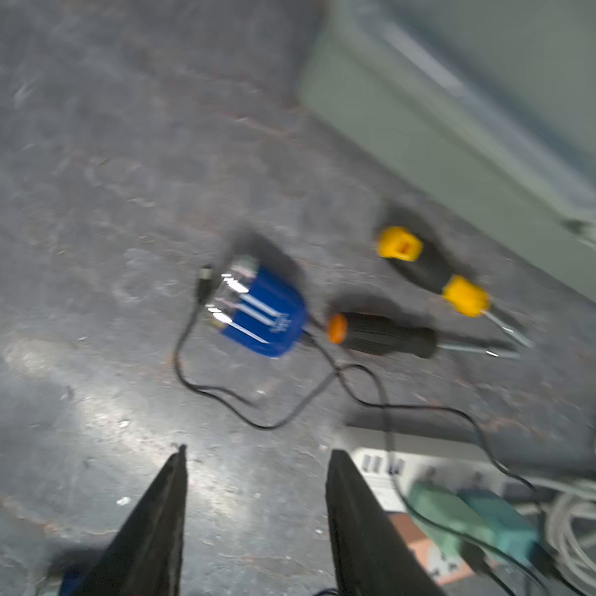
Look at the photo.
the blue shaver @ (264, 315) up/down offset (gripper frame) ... 28 mm down
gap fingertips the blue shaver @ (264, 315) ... 135 mm
